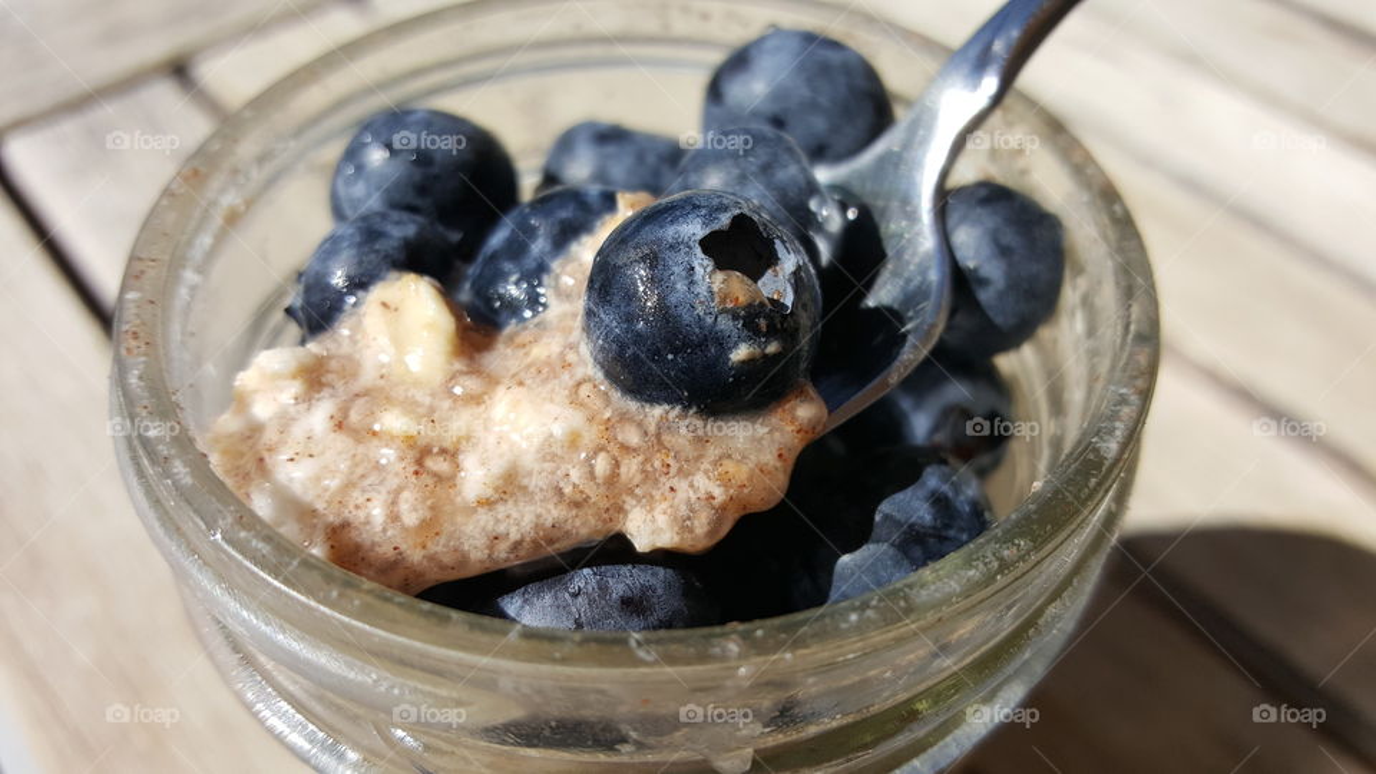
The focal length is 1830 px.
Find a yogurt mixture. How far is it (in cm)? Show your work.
Pixel: (486, 440)
Edge pixels: (211, 432), (800, 449)
Size in the image = √((800 − 211)² + (449 − 432)²) = 589 px
True size ≈ 4.2 cm
Distance = focal length × true size ÷ size in the image = 1830 × 4.2 ÷ 589 = 13.0 cm
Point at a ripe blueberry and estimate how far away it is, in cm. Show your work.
Pixel: (701, 306)
Edge pixels: (589, 285), (816, 323)
Size in the image = √((816 − 589)² + (323 − 285)²) = 230 px
True size ≈ 1.6 cm
Distance = focal length × true size ÷ size in the image = 1830 × 1.6 ÷ 230 = 12.7 cm
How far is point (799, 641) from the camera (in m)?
0.113
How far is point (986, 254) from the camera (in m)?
0.151
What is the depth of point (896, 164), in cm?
15.7
